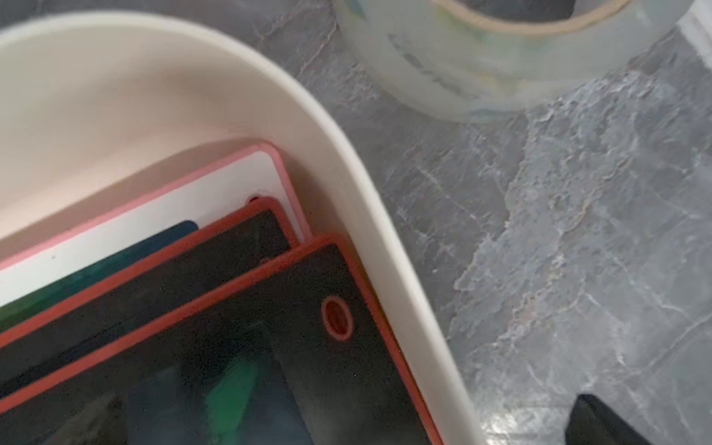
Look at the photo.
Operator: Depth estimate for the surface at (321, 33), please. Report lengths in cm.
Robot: 16.7 cm
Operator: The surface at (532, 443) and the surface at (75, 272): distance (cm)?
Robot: 15.3 cm
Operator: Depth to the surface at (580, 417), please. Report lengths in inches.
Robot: 4.0 in
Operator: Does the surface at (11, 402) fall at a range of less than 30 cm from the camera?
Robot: yes
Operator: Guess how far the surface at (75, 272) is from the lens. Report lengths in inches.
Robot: 6.0 in
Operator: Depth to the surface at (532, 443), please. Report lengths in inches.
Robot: 5.8 in
